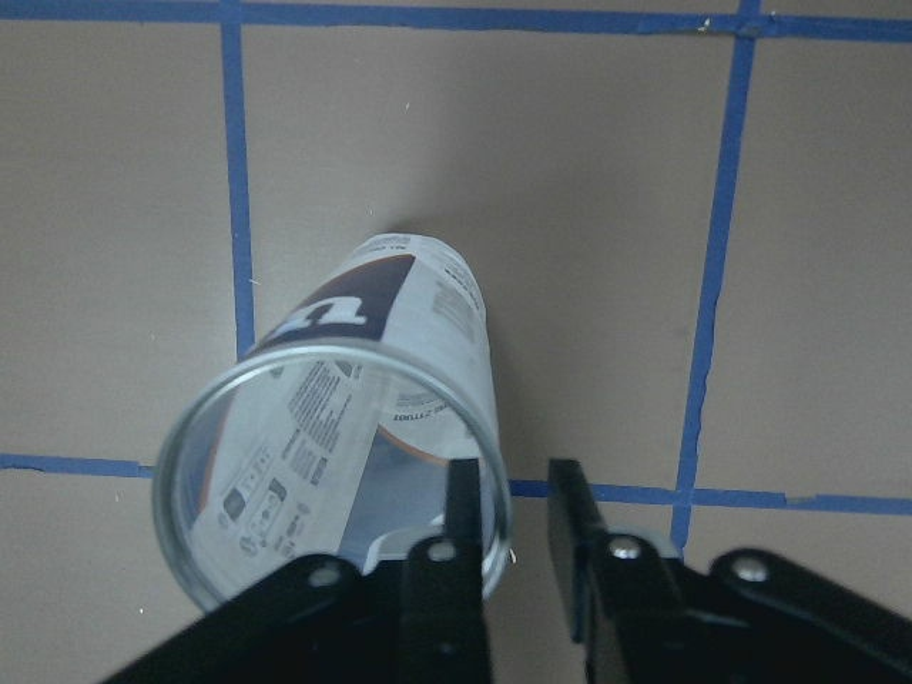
Tell me if the tool tip is pointed at the can seen at column 318, row 448 with no more than 1 inch of miss. Format: JSON Answer: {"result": false}
How far to go forward till I'm level with the can seen at column 318, row 448? [inches] A rough figure will do. Format: JSON Answer: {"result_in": 2}
